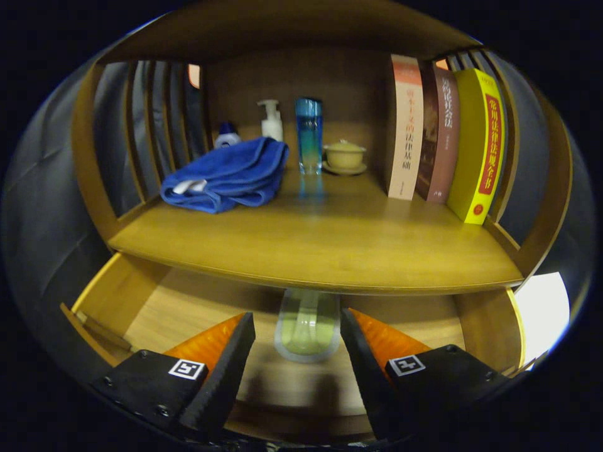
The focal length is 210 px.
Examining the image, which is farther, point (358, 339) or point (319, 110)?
point (319, 110)

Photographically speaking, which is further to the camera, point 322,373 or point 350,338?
point 322,373

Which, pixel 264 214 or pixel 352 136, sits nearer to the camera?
pixel 264 214

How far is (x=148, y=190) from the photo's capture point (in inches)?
11.57

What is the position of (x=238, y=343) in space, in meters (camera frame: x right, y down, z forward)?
(-0.034, 0.074, 0.092)

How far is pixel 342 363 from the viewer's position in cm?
18.7

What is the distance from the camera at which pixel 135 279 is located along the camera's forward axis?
242mm

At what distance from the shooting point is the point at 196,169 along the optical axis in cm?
28.2

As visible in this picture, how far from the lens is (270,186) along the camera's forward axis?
0.28 meters

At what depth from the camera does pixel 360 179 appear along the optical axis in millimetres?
385

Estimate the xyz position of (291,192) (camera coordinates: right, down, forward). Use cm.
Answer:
(-1.5, -6.2, 32.5)

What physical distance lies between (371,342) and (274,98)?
0.51 metres

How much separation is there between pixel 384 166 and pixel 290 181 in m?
0.23

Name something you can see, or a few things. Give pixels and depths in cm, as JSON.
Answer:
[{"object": "bench", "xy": [326, 245], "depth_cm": 19.7}, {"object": "drawer", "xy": [188, 314], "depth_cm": 25.0}]

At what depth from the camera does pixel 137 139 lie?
0.809 ft

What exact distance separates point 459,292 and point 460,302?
0.14 m

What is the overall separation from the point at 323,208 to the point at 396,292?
161mm

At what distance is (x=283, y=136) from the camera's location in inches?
16.94
